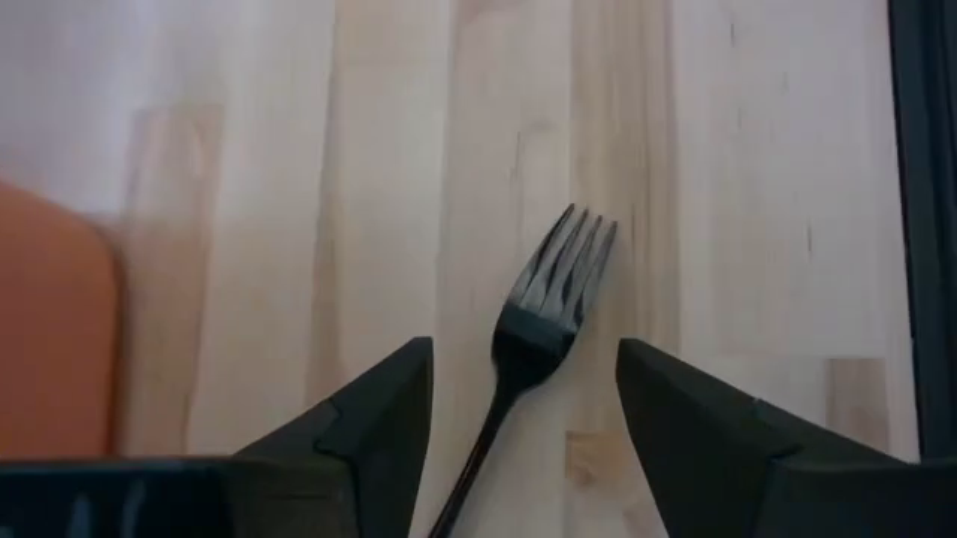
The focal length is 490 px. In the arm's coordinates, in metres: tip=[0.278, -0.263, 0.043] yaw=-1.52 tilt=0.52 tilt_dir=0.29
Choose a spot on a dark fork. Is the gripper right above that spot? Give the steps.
Dark fork: at (549, 299)
Going straight down, the gripper lands at: (533, 355)
Offset right in the picture ≈ 0.005 m
Offset up in the picture ≈ 0.018 m
Picture right, in the arm's axes = (cos(yaw), sin(yaw)) = (cos(-1.52), sin(-1.52)) = (0.051, -0.999)
Picture up, in the arm's axes = (-sin(yaw), cos(yaw)) = (0.999, 0.051)
Move = offset right × picture right + offset up × picture up = 0.005 × (0.051, -0.999) + 0.018 × (0.999, 0.051) = (0.018, -0.004) m
Goal = tip + move = (0.278, -0.263) + (0.018, -0.004) = (0.296, -0.267) m
Distance to move = √(0.018² + (-0.004)²) = 0.018 m
Lined up (within 0.02 m)? 0.018 < 0.02, so yes
